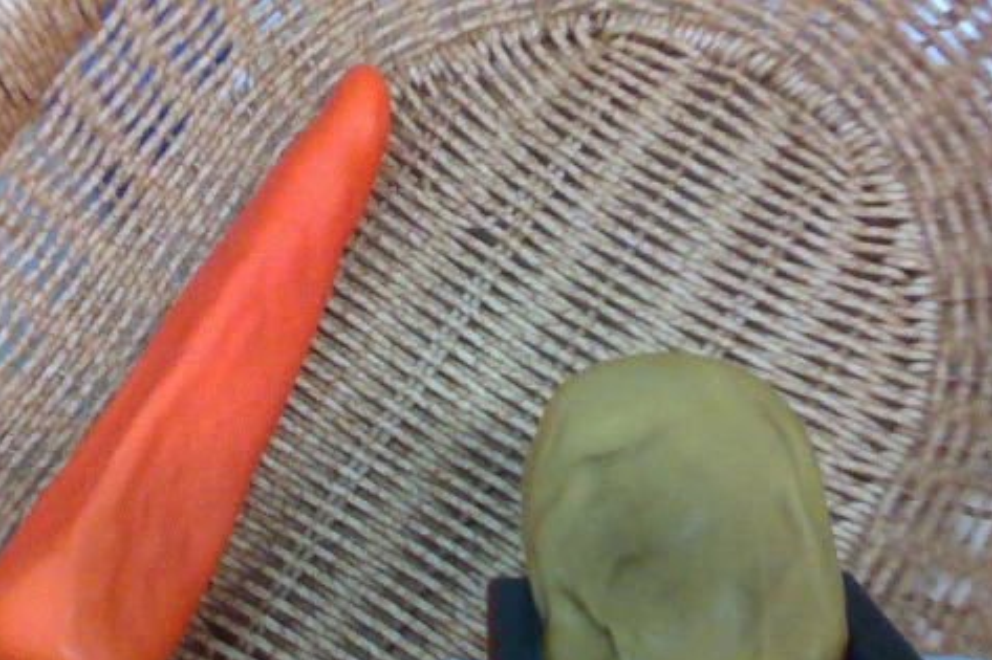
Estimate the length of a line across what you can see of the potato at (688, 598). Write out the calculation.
Physical size ≈ 4.0 cm
Endpoints: (542, 613), (841, 583)
Size in the image = sqrt((841 - 542)^2 + (613 - 583)^2) = 301 px
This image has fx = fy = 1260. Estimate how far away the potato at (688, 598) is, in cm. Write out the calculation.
Distance from the camera = focal length * physical size / size in the image = 1260 * 4.0 / 301 = 16.7 cm
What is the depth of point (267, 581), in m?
0.31
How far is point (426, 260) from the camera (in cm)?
32.4
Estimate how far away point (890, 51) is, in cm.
31.7
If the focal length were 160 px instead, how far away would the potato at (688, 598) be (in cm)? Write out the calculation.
Distance from the camera = focal length * physical size / size in the image = 160 * 4.0 / 301 = 2.1 cm
